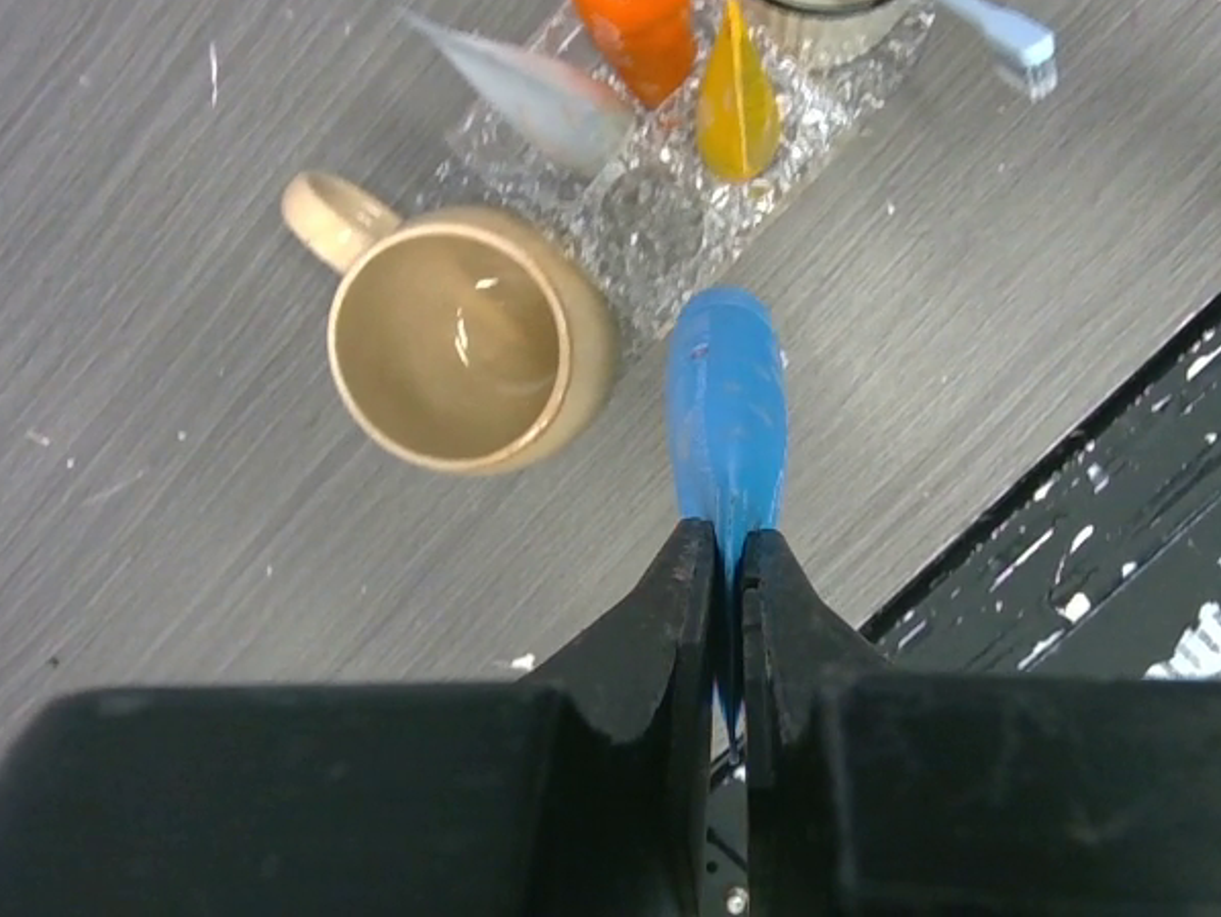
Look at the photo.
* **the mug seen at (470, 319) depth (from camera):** 15 in
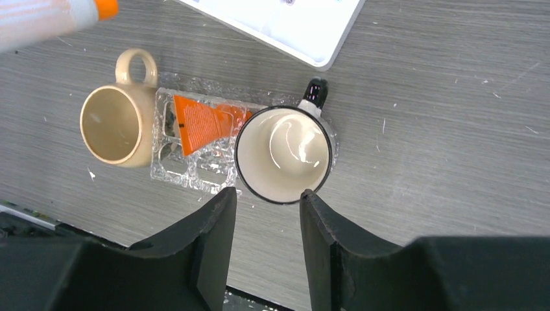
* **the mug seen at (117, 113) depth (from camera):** 14 in
